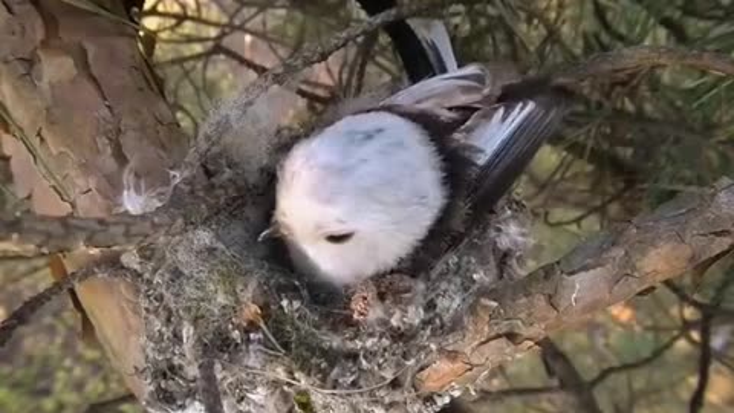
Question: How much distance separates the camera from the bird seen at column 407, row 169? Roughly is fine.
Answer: ~40 cm.

